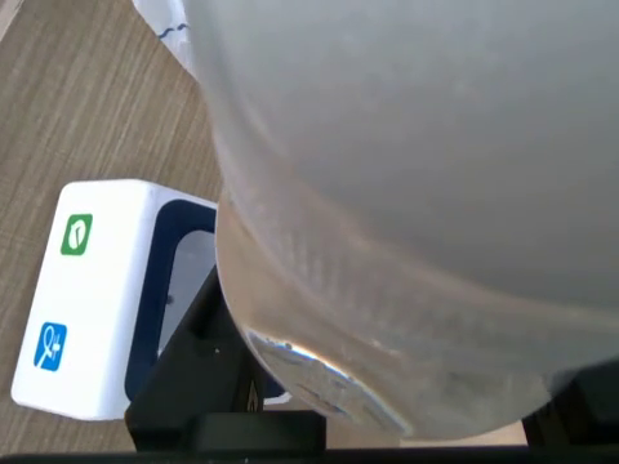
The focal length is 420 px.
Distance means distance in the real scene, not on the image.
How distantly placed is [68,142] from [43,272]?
58 millimetres

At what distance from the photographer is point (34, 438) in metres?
0.18

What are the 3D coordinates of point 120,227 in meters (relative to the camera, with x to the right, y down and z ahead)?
(-0.069, -0.002, 0.161)

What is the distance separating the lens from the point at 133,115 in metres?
0.22

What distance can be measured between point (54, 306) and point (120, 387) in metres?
0.04

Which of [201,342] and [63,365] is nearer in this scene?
[201,342]

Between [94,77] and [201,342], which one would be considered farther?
[94,77]

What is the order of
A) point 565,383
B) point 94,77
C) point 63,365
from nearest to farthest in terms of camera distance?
point 565,383
point 63,365
point 94,77

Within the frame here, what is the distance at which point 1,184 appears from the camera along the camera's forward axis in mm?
174

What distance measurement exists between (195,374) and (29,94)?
164 mm

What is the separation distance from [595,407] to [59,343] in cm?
17.0

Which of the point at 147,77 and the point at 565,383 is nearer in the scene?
the point at 565,383

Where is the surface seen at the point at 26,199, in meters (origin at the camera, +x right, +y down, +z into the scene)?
(-0.115, -0.013, 0.180)

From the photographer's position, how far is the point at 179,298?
17.2 centimetres

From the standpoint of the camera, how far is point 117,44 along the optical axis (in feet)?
0.70

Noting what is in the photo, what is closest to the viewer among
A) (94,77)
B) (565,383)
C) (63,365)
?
(565,383)

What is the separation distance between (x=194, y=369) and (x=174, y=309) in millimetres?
98

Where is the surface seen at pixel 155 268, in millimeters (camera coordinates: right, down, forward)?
(-58, 14, 165)

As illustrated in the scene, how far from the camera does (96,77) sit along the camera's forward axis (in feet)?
0.67

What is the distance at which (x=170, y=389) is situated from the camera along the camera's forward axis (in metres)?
0.07

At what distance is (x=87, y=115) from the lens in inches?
7.87

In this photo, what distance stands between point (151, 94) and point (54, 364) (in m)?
0.14

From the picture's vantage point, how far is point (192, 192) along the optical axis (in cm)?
24.3
